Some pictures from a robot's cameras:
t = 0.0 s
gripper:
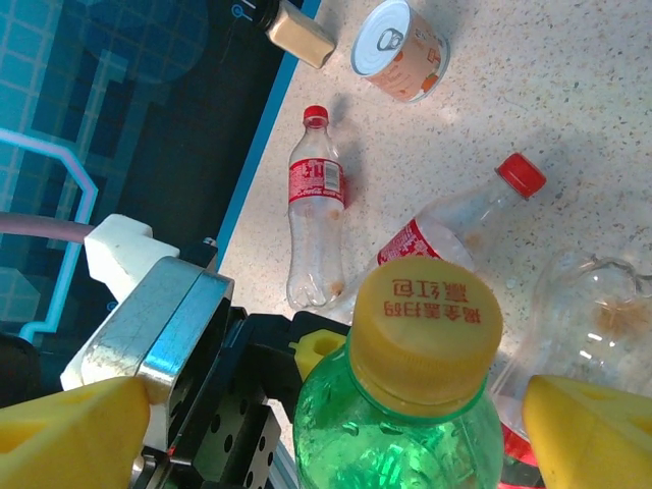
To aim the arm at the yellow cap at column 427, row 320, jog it 1.7 centimeters to the right and 2.9 centimeters up.
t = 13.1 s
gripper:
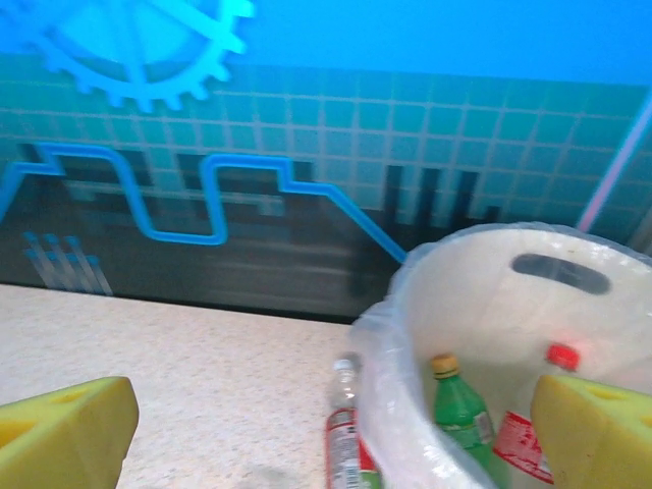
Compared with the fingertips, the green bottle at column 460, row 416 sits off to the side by 14.6 centimeters to the right.
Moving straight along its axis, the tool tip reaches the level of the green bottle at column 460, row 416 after 24.6 centimeters.
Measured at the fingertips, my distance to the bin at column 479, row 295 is 36.7 centimeters.
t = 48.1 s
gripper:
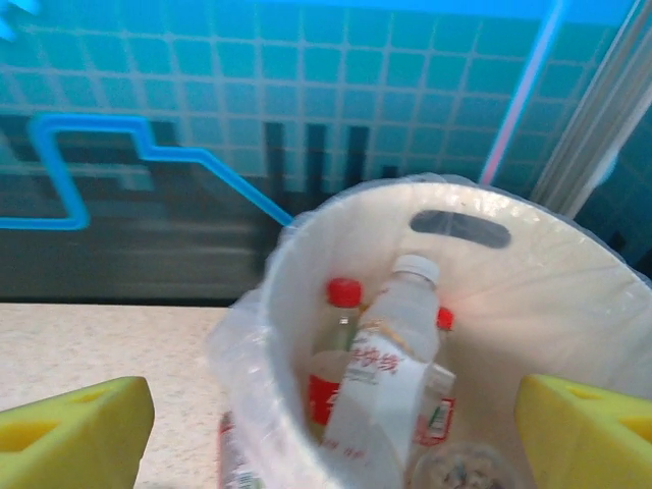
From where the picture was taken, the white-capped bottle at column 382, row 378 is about 28.6 centimeters away.
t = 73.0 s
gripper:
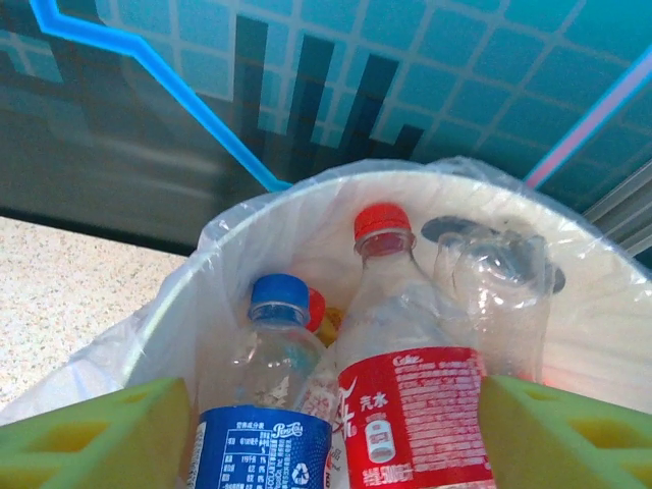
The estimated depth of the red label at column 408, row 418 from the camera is 14.0 centimeters.
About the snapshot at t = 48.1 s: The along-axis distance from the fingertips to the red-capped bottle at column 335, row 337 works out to 21.7 centimeters.
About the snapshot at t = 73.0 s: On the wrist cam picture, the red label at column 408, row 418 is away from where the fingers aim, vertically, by 4.3 centimeters down.
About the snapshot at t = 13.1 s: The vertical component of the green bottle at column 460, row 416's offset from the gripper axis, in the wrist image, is 29.0 centimeters down.
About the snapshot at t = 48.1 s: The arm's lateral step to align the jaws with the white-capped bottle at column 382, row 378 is 3.7 centimeters to the right.
